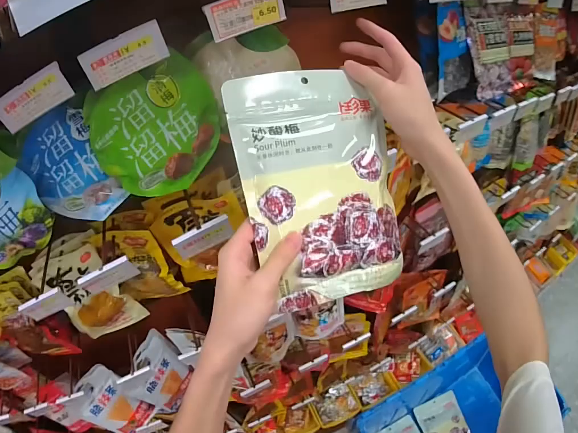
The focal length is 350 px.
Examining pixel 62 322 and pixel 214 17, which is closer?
pixel 214 17

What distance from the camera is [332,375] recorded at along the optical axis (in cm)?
118.0

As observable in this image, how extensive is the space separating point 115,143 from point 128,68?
0.356ft

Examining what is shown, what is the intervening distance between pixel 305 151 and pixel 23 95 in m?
0.285

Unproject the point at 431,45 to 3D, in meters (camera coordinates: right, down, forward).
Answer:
(0.290, -0.343, 0.595)

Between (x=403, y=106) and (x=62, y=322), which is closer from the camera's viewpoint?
(x=403, y=106)

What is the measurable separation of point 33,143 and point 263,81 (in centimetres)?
29.1

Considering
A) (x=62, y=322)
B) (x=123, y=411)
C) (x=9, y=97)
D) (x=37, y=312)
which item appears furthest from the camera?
(x=123, y=411)

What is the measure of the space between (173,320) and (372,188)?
1.777ft

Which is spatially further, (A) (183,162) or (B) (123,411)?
(B) (123,411)

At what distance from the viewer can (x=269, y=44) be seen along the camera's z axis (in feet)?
1.295

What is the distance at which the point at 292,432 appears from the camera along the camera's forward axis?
120.7cm

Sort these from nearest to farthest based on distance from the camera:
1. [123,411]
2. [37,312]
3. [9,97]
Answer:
[9,97], [37,312], [123,411]

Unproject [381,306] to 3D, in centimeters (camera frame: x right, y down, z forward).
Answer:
(23.9, 22.4, 85.0)

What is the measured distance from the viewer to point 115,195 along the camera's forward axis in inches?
16.58

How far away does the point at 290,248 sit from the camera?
0.319 m

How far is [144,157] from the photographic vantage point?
1.290 feet

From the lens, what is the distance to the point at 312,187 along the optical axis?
0.335 meters

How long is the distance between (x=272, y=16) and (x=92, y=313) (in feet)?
1.905

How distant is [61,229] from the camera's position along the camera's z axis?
53.7 centimetres

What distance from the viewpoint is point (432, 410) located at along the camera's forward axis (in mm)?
997

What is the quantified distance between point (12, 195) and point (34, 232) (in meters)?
0.062

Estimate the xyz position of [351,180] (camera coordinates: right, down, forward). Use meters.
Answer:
(0.063, -0.036, 0.344)
